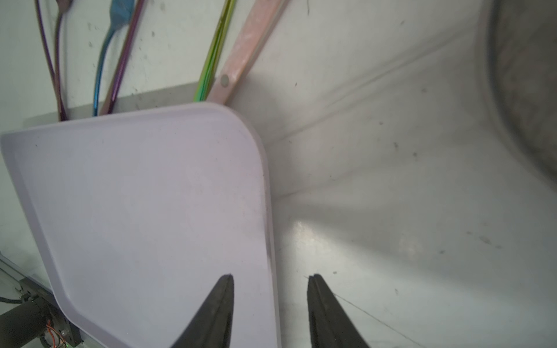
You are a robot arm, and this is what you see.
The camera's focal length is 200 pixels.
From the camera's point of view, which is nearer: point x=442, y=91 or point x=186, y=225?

Point x=442, y=91

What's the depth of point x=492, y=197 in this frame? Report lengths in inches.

3.2 inches

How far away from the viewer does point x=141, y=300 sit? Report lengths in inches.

8.1 inches

